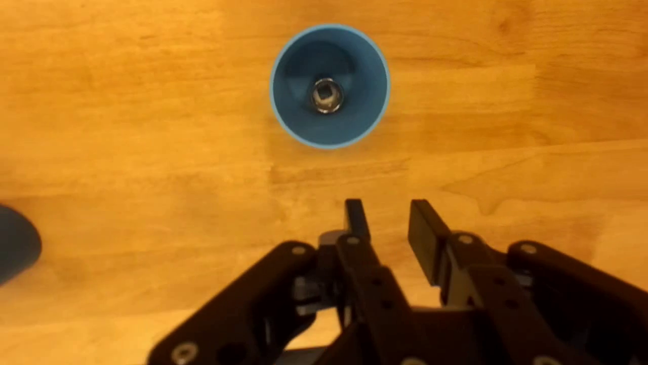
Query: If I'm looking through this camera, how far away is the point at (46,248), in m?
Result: Roughly 0.352 meters.
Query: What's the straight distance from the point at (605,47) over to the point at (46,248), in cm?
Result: Close to 53.9 centimeters.
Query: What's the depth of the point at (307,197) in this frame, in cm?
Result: 35.5 centimeters from the camera.
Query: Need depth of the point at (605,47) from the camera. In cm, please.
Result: Around 32.3 centimeters.
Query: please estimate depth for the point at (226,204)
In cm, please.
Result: It's roughly 35.0 centimeters from the lens.
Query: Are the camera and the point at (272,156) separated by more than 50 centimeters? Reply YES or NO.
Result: NO
